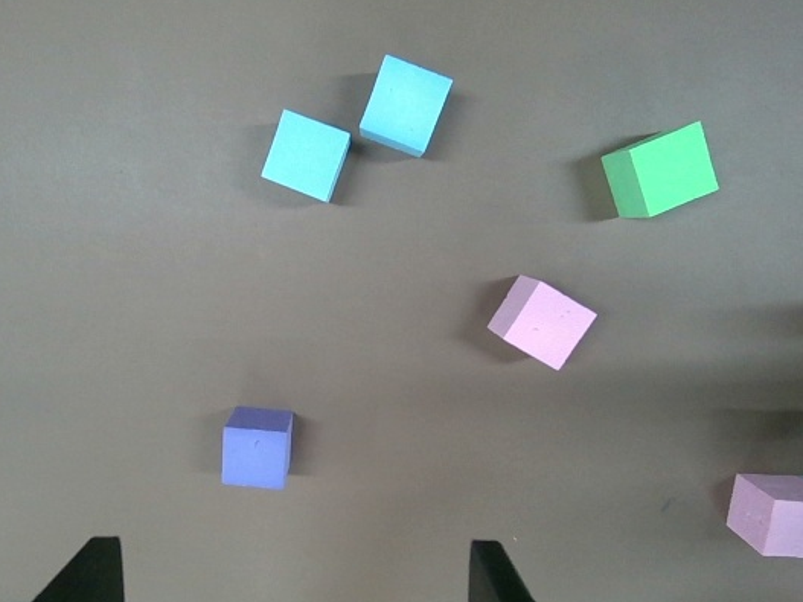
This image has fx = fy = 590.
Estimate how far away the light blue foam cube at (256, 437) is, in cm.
59.7
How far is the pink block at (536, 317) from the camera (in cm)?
54.1
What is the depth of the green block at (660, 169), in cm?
48.8
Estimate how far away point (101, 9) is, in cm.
53.7
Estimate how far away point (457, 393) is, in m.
0.603
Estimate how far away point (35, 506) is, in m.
0.650
